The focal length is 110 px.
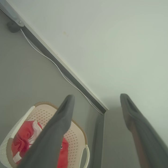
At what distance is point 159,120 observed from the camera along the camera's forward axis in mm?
946

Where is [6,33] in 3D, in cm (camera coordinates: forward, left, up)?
(66.7, 41.9, 27.3)

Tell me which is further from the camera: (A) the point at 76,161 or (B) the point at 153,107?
(B) the point at 153,107

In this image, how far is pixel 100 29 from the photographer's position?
0.638 metres

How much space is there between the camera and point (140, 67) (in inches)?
27.70

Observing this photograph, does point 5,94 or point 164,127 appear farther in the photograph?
point 164,127

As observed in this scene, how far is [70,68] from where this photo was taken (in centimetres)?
84.9

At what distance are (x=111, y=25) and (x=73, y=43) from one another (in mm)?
249

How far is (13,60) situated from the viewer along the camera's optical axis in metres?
0.624

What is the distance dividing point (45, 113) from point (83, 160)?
256 mm

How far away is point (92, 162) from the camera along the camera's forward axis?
2.215 feet

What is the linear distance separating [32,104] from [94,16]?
550mm

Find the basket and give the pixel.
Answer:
(43, 114)

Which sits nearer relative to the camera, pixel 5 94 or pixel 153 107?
pixel 5 94

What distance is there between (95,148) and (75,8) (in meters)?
0.861

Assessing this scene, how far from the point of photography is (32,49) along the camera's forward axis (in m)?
0.758

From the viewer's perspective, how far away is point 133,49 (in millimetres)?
654

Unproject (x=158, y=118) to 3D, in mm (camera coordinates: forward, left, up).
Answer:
(933, -680, -318)
